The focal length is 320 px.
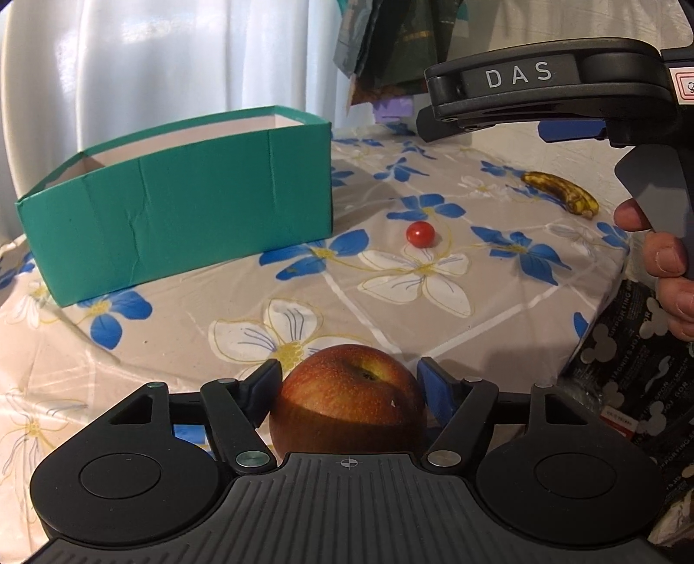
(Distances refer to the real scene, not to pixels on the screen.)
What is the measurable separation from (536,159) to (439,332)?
0.550 m

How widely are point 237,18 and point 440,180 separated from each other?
1.671 feet

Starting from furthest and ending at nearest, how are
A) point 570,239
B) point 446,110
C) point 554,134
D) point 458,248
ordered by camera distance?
1. point 570,239
2. point 458,248
3. point 554,134
4. point 446,110

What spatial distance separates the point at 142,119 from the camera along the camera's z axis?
0.445 meters

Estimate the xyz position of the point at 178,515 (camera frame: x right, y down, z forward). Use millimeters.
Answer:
(-30, 40, 41)

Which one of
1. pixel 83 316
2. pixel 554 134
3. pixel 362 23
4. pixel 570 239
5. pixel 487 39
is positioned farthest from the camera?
pixel 487 39

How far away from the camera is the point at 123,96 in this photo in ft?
1.283

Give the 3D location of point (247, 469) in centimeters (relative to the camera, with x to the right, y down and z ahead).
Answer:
(-2.1, 3.8, 5.7)

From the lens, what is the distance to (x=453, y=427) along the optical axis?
7.2 centimetres

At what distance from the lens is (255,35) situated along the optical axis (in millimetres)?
487

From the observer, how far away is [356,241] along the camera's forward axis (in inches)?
11.95

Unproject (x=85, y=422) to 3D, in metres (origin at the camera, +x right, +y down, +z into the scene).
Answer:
(-0.159, 0.083, 0.135)

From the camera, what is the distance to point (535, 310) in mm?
228

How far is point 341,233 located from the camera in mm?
316

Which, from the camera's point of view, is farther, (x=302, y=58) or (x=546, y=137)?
(x=302, y=58)

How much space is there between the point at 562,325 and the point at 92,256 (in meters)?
0.387

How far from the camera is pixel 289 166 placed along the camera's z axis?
0.250 metres

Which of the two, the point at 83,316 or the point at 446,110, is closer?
the point at 446,110

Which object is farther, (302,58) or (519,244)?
(302,58)

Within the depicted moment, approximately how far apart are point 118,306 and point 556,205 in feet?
1.889

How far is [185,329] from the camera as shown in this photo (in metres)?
0.207

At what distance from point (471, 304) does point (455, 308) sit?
1.6cm

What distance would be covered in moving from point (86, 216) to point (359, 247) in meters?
0.241
